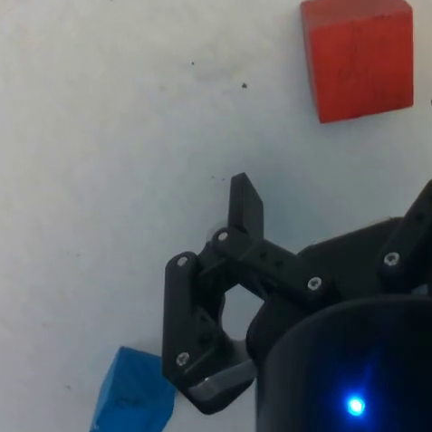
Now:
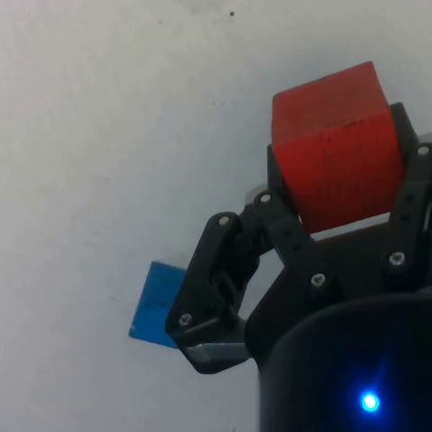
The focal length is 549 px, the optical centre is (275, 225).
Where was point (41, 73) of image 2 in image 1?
[12, 136]
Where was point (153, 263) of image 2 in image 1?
[122, 349]
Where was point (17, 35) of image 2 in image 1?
out of view
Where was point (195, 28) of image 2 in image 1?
[201, 97]
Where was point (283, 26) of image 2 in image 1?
[299, 101]
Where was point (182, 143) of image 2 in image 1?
[171, 219]
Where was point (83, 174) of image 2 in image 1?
[50, 250]
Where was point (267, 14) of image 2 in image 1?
[283, 88]
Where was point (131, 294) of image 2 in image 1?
[91, 384]
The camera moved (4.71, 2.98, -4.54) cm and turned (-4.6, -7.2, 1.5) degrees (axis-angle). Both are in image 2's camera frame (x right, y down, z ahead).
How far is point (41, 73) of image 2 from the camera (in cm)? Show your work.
Match in image 1: (12, 136)
Lens distortion: small
With the camera's turn undone = (12, 136) rotated by (4.6, 7.2, -1.5) degrees = (86, 102)
Shift in x = 86 - 41 = 45 px
Pixels from centre = 86 - 275 = -189 px
Depth = (focal length × move right - pixels from centre × move ahead) / shift = (549 × 4.71 - (-189) × (-4.54)) / 45 = (2585.79 - 858.06) / 45 = 1727.73 / 45 = 38.4 cm
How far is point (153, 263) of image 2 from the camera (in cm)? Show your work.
Match in image 1: (122, 349)
Lens distortion: small
With the camera's turn undone = (122, 349) rotated by (4.6, 7.2, -1.5) degrees = (198, 304)
Shift in x = 198 - 153 = 45 px
Pixels from centre = 198 - 275 = -77 px
Depth = (focal length × move right - pixels from centre × move ahead) / shift = (549 × 4.71 - (-77) × (-4.54)) / 45 = (2585.79 - 349.58) / 45 = 2236.21 / 45 = 49.7 cm
